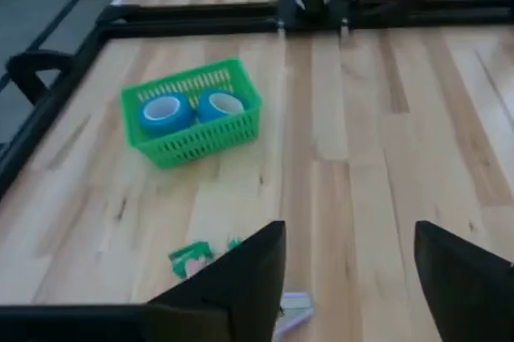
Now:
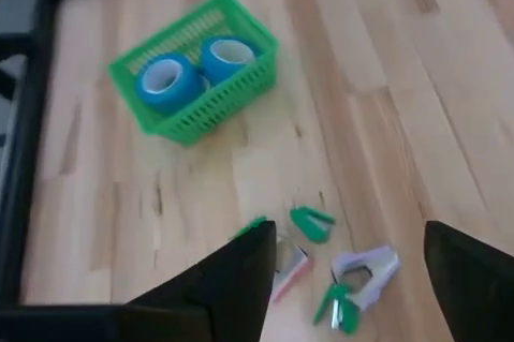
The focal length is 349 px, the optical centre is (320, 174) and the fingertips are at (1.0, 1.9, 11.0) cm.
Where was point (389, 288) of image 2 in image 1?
[297, 332]
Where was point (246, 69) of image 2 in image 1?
[231, 117]
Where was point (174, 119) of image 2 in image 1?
[158, 141]
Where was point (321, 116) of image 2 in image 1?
[285, 172]
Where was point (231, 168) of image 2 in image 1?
[194, 197]
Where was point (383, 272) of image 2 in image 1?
[295, 315]
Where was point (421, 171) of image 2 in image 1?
[356, 234]
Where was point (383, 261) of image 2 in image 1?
[298, 304]
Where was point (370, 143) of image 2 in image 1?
[319, 202]
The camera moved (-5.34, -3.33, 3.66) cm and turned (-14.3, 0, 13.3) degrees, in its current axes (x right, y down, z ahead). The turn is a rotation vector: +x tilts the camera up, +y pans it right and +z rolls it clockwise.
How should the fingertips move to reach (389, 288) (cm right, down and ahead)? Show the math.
Match in image 1: (297, 332)
Lens distortion: small
With the camera's turn undone = (297, 332) rotated by (14.3, 0, -13.3) degrees = (323, 238)
Disparity in x = 323 - 389 = -66 px
Pixels from centre = 323 - 320 = 3 px
Depth = (focal length · move right - pixels from centre · move ahead) / disparity = (349 · (-5.34) - 3 · 3.66) / (-66) = (-1863.66 - 10.98) / (-66) = -1874.64 / (-66) = 28.4 cm
Right of the camera = (x - centre x) · depth / focal length = (389 - 320) · 28.4 / 349 = 5.6 cm
Down from the camera = (y - centre y) · depth / focal length = (288 - 174) · 28.4 / 349 = 9.3 cm
Offset = (right, down, depth) - fingertips = (5.6, 9.3, 28.4) - (1.0, 1.9, 11.0) = (4.6, 7.4, 17.4) cm
Between the fingers? no
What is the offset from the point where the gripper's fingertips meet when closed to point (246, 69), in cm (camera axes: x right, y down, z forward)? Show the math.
Match in image 1: (231, 117)
Lens distortion: small
With the camera's turn undone = (231, 117) rotated by (14.3, 0, -13.3) degrees = (203, 47)
Disparity in x = 203 - 246 = -43 px
Pixels from centre = 203 - 320 = -117 px
Depth = (focal length · move right - pixels from centre · move ahead) / disparity = (349 · (-5.34) - (-117) · 3.66) / (-43) = (-1863.66 - (-428.22)) / (-43) = -1435.44 / (-43) = 33.4 cm
Right of the camera = (x - centre x) · depth / focal length = (246 - 320) · 33.4 / 349 = -7.1 cm
Down from the camera = (y - centre y) · depth / focal length = (69 - 174) · 33.4 / 349 = -10.0 cm
Offset = (right, down, depth) - fingertips = (-7.1, -10.0, 33.4) - (1.0, 1.9, 11.0) = (-8.1, -11.9, 22.4) cm
Between the fingers? no
